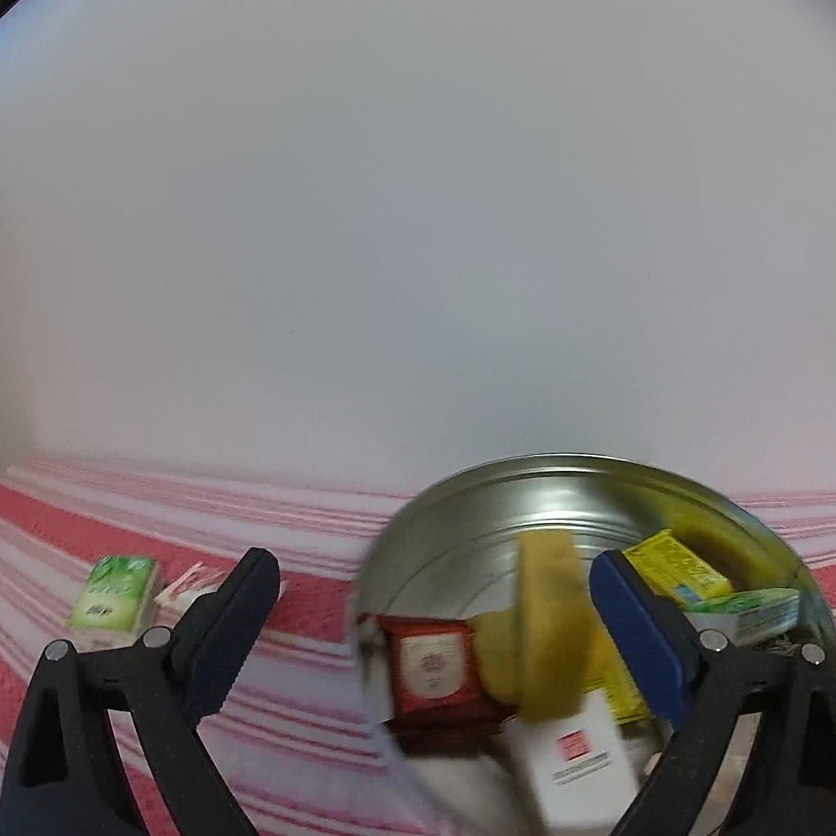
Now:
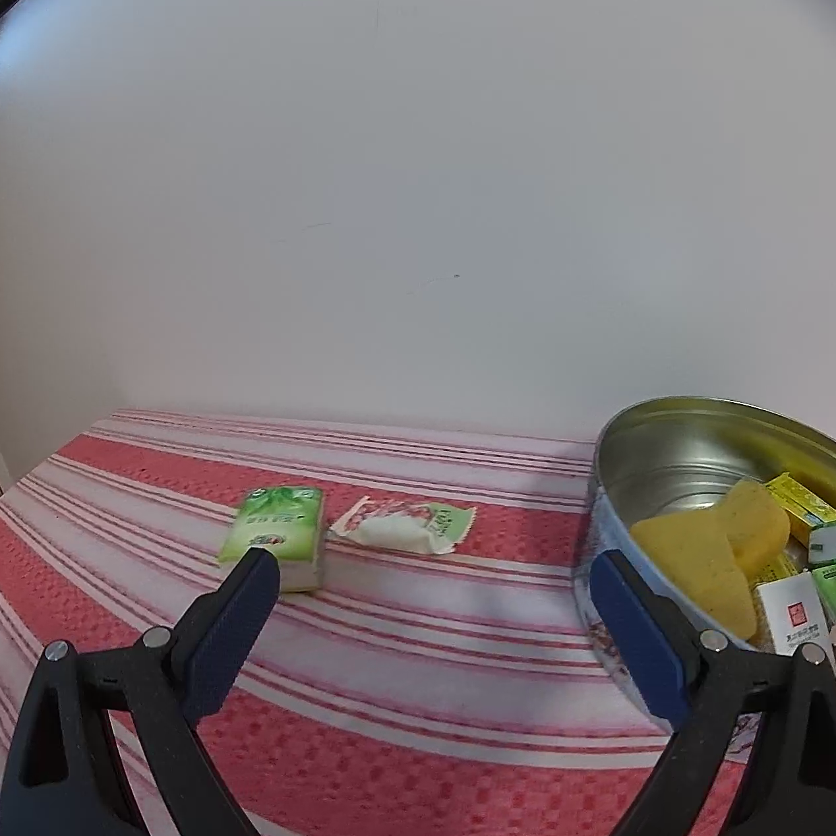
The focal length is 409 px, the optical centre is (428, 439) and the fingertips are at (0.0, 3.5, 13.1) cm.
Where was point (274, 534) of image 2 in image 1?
[106, 603]
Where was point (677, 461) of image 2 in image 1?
[530, 519]
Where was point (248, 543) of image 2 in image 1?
[86, 612]
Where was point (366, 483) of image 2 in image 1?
[206, 548]
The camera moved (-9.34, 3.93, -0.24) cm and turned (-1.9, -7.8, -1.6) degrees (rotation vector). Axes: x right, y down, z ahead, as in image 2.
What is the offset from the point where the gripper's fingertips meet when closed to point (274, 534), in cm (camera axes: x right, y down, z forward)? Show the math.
In image 1: (106, 603)
Lens distortion: too large to triangulate
Depth by eye ~ 21.7 cm
Right of the camera ~ -8.8 cm
Down from the camera ~ 5.4 cm
Offset = (right, down, depth) - fingertips = (-8.8, 5.4, 21.7) - (0.0, 3.5, 13.1) = (-8.8, 1.9, 8.6) cm
If I closed now, would that point be between the fingertips? no
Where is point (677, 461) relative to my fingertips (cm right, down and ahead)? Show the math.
In image 1: (530, 519)
Lens distortion: too large to triangulate
Depth by eye ~ 27.9 cm
Right of the camera ~ 19.6 cm
Down from the camera ~ 1.7 cm
Offset = (right, down, depth) - fingertips = (19.6, 1.7, 27.9) - (0.0, 3.5, 13.1) = (19.6, -1.8, 14.8) cm
If I closed now, would that point be between the fingertips? no
